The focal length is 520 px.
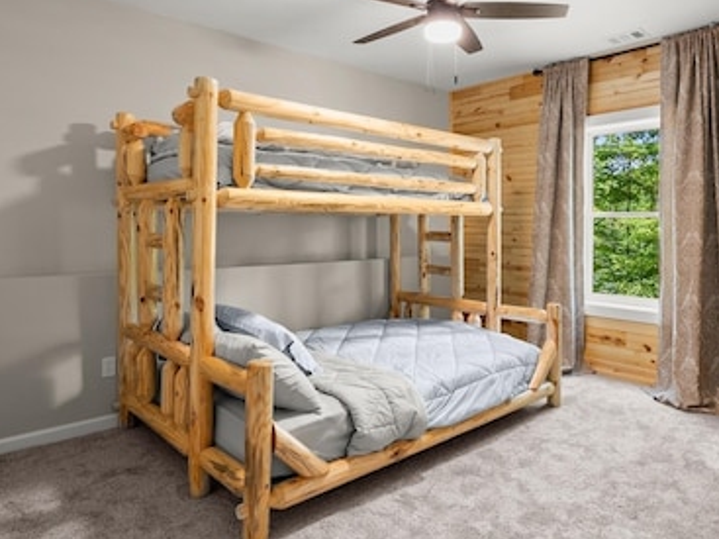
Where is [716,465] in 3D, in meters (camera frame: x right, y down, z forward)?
(1.80, 0.98, 2.53)

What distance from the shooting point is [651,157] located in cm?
382

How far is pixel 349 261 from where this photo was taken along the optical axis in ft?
13.9

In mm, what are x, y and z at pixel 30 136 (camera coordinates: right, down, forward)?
(-1772, -755, 3103)

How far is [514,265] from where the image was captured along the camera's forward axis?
469 centimetres

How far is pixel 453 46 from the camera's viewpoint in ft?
12.6

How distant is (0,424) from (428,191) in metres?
2.56

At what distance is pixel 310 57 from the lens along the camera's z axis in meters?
4.12

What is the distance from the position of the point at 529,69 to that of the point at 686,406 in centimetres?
289

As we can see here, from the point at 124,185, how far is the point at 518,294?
3239 millimetres

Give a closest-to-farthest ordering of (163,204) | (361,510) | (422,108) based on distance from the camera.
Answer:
1. (361,510)
2. (163,204)
3. (422,108)

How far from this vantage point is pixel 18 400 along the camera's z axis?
311 centimetres

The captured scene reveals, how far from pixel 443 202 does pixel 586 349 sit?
1.93 metres

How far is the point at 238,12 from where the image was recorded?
3323 millimetres

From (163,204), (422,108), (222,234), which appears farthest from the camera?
(422,108)

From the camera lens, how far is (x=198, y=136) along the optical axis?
7.42 feet

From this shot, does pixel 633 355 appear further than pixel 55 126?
Yes

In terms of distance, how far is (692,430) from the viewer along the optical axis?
2.96 metres

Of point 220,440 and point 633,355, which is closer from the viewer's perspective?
point 220,440

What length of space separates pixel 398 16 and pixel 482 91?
1.77 metres

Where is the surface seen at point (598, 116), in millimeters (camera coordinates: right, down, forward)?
(1913, -1221, 3855)

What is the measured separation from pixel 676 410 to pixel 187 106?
3.38 m

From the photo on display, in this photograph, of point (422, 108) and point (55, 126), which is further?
point (422, 108)
